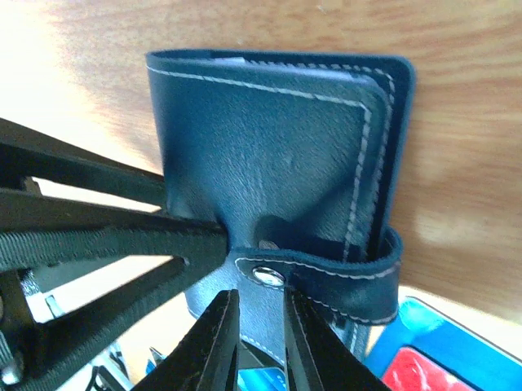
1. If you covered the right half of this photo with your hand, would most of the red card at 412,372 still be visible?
no
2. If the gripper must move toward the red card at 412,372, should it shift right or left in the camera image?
right
